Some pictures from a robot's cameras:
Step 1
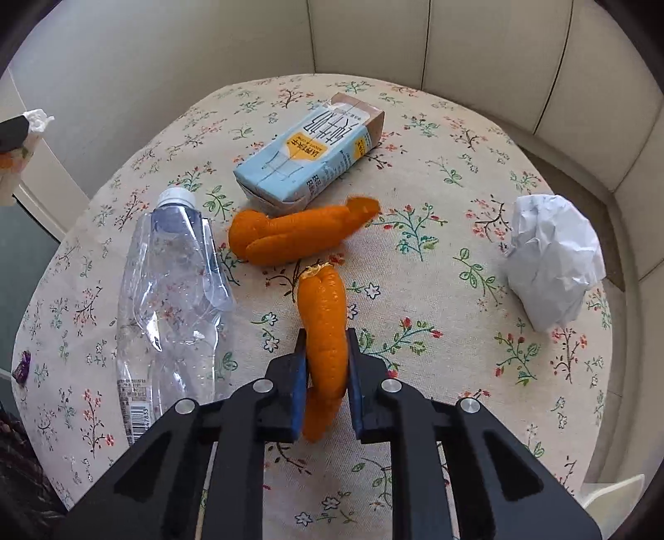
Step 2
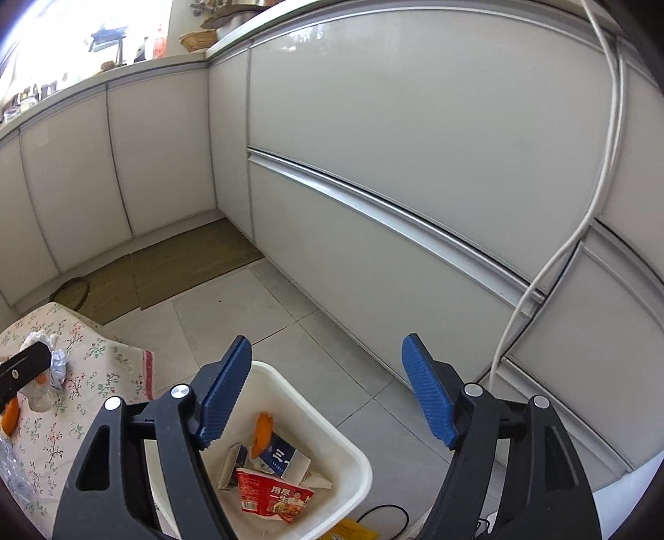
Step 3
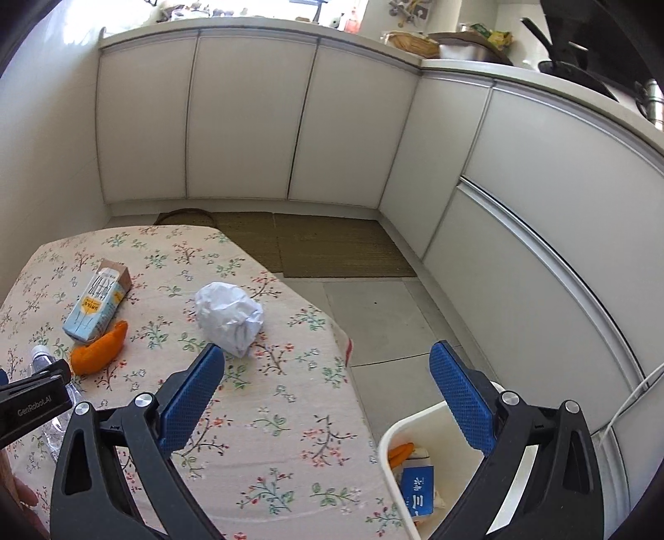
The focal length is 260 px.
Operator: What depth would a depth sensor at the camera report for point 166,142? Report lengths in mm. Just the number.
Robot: 673
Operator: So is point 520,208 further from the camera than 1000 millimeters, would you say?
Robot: no
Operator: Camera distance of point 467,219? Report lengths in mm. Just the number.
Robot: 613
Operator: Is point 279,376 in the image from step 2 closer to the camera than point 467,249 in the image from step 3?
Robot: yes
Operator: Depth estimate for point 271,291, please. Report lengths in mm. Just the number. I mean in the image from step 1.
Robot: 150
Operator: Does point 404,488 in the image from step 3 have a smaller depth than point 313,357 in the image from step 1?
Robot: no
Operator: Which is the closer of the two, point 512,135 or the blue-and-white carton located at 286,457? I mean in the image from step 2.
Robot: point 512,135
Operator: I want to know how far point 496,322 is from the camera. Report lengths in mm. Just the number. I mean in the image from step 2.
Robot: 272
